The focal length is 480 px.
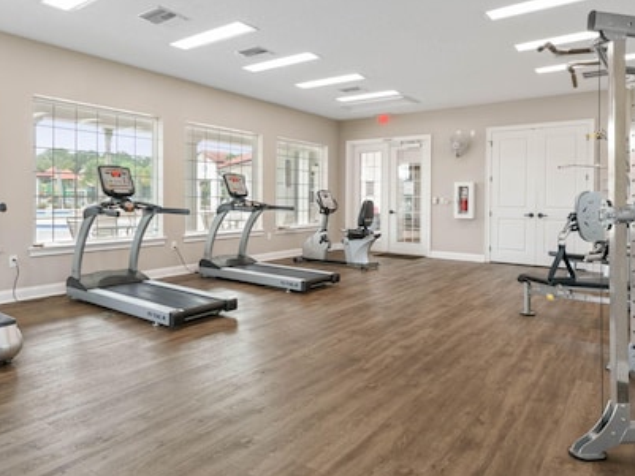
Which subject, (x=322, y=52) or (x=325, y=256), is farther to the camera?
(x=325, y=256)

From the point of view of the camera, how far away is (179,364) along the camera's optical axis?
326 cm

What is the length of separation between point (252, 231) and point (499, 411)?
5.90m

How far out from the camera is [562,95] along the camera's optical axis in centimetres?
780

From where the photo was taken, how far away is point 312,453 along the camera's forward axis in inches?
86.6

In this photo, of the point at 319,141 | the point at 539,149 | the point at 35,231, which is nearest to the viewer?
the point at 35,231

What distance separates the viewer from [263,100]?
8061 mm

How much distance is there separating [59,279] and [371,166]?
21.1ft

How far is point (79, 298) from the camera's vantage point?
16.3ft

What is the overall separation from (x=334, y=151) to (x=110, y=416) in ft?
27.1

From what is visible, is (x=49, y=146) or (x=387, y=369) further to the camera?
(x=49, y=146)

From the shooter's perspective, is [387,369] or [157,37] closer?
[387,369]

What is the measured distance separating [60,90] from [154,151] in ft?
4.84

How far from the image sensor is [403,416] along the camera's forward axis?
2584mm

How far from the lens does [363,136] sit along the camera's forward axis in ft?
32.5

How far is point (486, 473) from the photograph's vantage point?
209cm

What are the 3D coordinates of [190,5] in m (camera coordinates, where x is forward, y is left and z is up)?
(4.04, 1.14, 2.08)

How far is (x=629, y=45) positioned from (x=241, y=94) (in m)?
5.23

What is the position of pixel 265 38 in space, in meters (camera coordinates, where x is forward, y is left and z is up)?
(4.94, 0.57, 2.15)

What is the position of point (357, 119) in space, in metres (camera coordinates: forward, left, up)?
(9.94, -0.81, 2.53)

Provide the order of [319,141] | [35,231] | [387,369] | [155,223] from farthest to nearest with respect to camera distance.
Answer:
1. [319,141]
2. [155,223]
3. [35,231]
4. [387,369]

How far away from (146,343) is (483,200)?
669 cm

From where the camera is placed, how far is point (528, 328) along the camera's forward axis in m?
4.39
